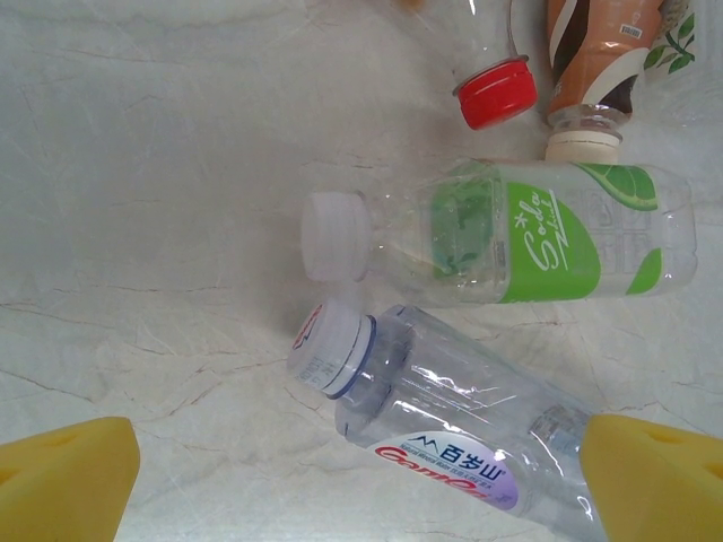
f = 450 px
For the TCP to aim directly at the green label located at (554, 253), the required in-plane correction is 7.0 centimeters to the right and 0.9 centimeters up.
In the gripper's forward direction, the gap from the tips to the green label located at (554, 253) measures 7.6 centimeters.
